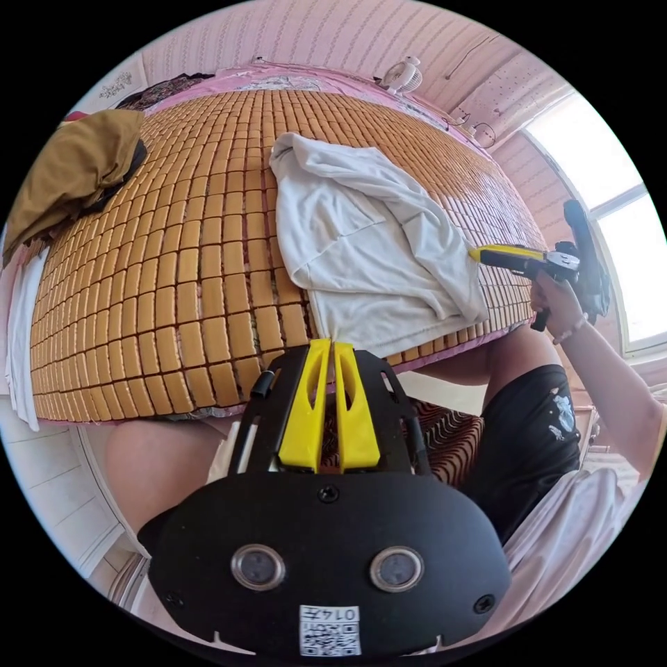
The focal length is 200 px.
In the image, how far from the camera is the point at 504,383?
289 millimetres

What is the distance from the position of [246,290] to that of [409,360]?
18.1 centimetres

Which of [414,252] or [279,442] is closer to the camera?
[279,442]

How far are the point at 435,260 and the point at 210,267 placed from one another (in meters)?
0.26

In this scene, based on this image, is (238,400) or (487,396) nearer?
(238,400)

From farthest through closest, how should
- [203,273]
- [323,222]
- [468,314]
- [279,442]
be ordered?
[468,314], [323,222], [203,273], [279,442]

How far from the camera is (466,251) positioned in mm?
248

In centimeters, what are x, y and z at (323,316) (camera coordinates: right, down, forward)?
(-1.2, -2.1, 17.8)

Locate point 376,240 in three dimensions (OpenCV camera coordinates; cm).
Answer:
(4.6, -11.4, 20.8)

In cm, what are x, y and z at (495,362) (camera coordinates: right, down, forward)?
(34.3, 5.0, 33.8)

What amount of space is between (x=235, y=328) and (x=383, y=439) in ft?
0.48

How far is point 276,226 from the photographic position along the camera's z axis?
17.4 cm

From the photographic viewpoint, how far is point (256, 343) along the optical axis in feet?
0.53

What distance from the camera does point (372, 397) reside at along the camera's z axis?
0.08m

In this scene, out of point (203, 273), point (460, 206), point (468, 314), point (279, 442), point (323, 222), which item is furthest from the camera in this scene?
point (460, 206)

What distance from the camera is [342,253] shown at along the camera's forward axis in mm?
190

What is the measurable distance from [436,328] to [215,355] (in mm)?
233

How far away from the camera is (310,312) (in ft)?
0.58

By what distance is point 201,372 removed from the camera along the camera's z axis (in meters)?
0.14

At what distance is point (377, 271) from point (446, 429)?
10.79 inches

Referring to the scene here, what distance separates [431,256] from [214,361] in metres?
0.27

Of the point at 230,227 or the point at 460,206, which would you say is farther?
the point at 460,206

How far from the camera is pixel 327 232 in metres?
0.19
